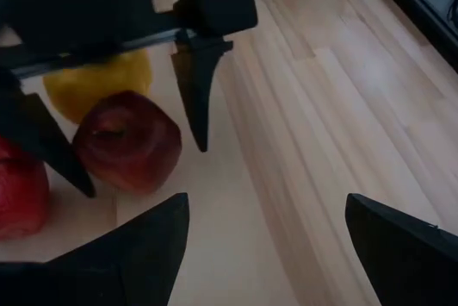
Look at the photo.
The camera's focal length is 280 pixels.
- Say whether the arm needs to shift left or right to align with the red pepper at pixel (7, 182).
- Left.
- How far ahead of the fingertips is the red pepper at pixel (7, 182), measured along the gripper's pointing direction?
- 4.2 centimeters.
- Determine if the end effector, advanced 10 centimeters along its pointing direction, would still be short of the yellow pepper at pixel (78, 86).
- No.
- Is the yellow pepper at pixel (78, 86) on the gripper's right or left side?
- Left.
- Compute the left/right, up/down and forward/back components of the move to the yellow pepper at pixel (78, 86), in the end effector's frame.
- Left: 11.7 centimeters / up: 3.5 centimeters / forward: 8.7 centimeters.
